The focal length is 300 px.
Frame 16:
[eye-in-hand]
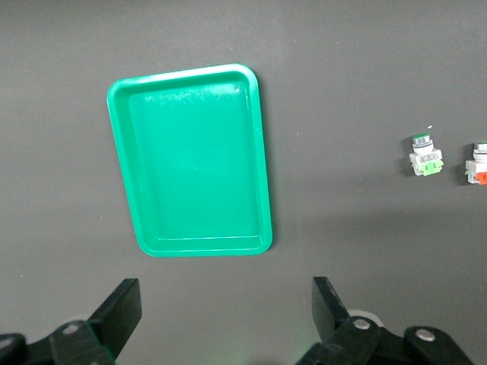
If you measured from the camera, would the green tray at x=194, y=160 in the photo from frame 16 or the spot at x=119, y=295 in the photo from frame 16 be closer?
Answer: spot at x=119, y=295 in the photo from frame 16
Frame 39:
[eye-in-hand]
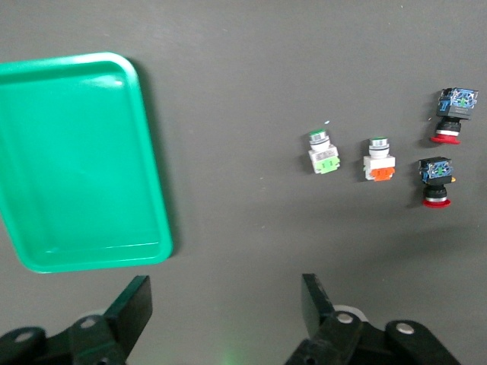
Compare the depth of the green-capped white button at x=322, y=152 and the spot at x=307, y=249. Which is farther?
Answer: spot at x=307, y=249
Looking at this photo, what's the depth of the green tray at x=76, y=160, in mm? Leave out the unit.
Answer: 470
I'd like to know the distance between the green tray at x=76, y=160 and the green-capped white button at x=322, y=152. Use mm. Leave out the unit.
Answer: 387
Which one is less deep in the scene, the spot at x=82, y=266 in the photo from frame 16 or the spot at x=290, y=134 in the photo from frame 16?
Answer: spot at x=290, y=134 in the photo from frame 16
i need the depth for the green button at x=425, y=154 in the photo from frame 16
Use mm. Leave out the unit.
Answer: 453
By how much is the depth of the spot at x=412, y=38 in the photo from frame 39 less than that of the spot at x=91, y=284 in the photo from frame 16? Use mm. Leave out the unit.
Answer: 248
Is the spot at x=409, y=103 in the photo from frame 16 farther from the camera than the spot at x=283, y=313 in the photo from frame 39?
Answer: Nope.
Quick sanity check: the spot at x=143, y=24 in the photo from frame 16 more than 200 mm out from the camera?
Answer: Yep.
